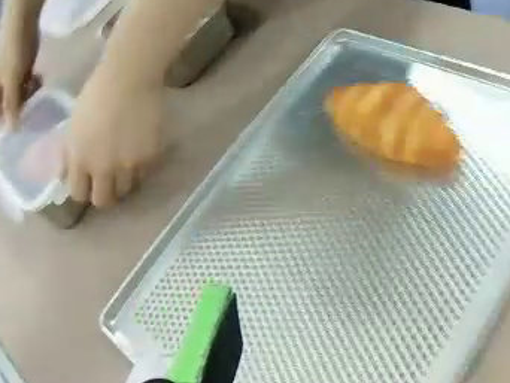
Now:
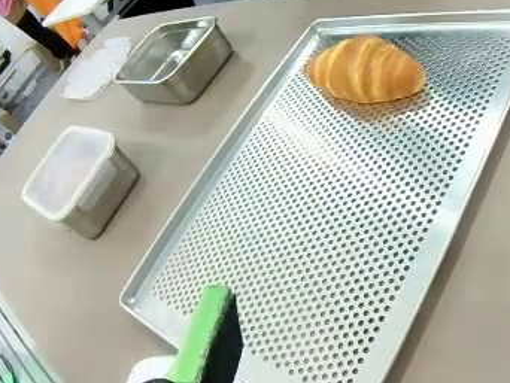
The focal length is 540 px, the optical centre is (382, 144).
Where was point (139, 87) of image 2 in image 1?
hidden
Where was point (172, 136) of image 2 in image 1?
[161, 123]
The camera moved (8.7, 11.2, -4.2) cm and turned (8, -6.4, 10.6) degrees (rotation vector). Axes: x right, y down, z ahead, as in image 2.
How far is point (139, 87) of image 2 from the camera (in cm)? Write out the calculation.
In image 1: hidden, so can't triangulate
Depth: about 71.2 cm
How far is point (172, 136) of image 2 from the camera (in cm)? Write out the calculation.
In image 1: (161, 123)
Lens distortion: too large to triangulate
Depth: about 65.8 cm
